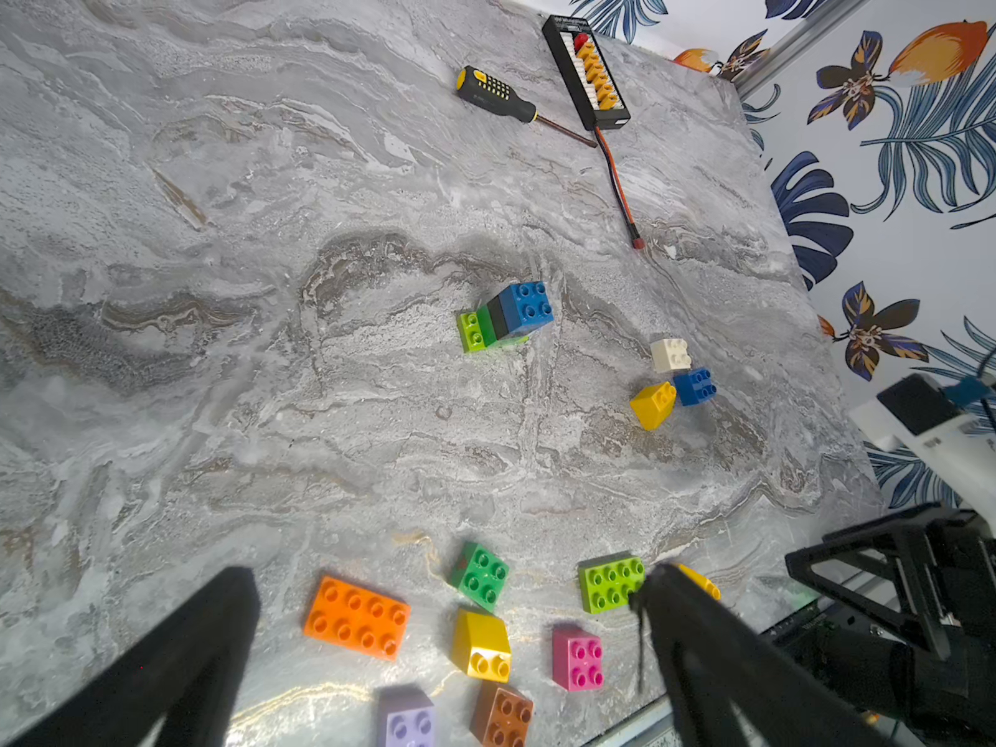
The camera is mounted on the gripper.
(1) which object is farther from the fingertips, the lime-green brick at [613, 579] or the lego at [360, 620]? just the name please.
Solution: The lime-green brick
(2) What camera-frame translation would place the orange brick at [501, 719] exactly where the lime-green brick at [613, 579] is (left/right, up/down, forward/back)?
Solution: 102 mm right, 54 mm up and 68 mm forward
(3) In this photo, with respect to the blue brick at [526, 307], does the lego at [360, 620] appear left or right?
Solution: Left
(4) in the picture, is the lime-green brick at [613, 579] down or up relative to the blue brick at [526, 307]?
Solution: Down
